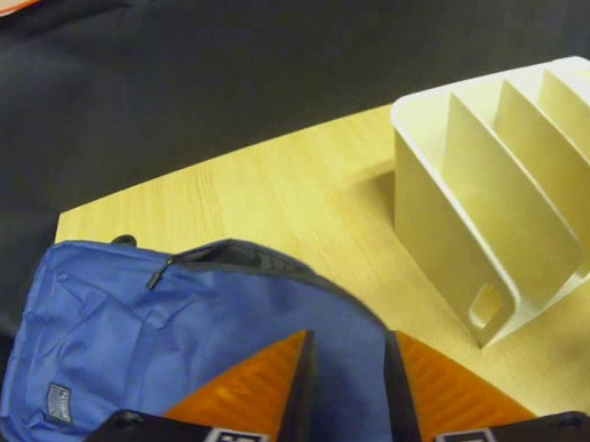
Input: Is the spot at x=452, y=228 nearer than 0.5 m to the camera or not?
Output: Yes
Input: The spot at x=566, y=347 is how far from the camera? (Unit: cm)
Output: The camera is 31.7 cm from the spot at x=566, y=347.
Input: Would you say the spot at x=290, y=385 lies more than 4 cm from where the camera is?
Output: Yes
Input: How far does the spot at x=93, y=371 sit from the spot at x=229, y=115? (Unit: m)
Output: 0.463 m
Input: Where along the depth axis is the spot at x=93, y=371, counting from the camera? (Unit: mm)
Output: Estimated at 259 mm.
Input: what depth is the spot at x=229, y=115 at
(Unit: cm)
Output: About 56.3 cm.
